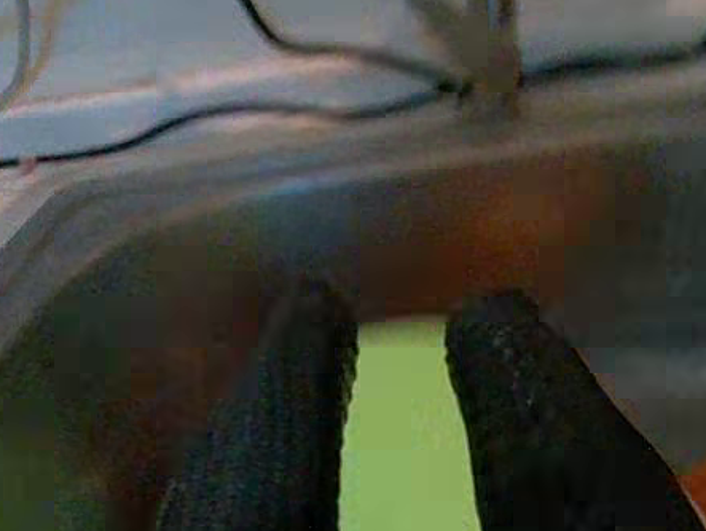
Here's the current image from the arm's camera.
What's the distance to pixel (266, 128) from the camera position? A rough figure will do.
~41 cm

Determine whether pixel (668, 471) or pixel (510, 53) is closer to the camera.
pixel (668, 471)

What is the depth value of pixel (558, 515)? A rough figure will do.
~6 cm

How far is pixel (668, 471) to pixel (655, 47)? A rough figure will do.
~43 cm

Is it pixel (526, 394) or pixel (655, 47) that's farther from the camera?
pixel (655, 47)

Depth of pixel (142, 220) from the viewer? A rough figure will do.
~33 cm

